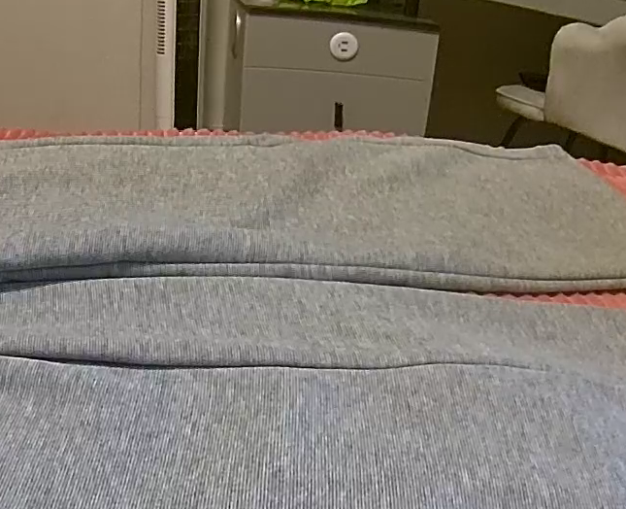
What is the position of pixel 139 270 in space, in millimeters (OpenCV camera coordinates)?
(-80, 6, 329)

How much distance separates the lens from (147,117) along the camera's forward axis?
1850mm

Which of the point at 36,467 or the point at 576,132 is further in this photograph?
the point at 576,132

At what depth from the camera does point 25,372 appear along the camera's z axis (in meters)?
0.25

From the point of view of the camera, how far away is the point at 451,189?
0.49 meters

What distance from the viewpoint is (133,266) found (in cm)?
32.9

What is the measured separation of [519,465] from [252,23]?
125.6 centimetres

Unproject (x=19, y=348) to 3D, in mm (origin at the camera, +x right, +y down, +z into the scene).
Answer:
(-114, 34, 265)

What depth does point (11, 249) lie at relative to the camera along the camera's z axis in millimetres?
312

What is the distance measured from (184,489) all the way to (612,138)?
136.2 cm

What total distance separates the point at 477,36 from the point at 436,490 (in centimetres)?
143.2

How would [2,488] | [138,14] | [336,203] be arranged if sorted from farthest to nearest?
[138,14]
[336,203]
[2,488]

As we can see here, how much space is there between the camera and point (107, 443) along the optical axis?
0.754 ft

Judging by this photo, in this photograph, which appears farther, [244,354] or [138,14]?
[138,14]

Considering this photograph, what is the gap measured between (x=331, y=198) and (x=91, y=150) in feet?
0.54

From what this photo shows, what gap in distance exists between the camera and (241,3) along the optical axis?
4.661ft

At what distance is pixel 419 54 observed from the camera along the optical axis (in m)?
1.44

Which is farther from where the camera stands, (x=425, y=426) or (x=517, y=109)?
(x=517, y=109)

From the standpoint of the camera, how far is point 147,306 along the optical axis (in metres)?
0.31

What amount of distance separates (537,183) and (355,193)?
0.16 meters

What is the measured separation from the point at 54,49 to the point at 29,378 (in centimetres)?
170.3

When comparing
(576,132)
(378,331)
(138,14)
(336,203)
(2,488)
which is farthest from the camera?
(138,14)

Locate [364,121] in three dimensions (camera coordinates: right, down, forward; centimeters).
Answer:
(10.8, -27.7, 148.8)
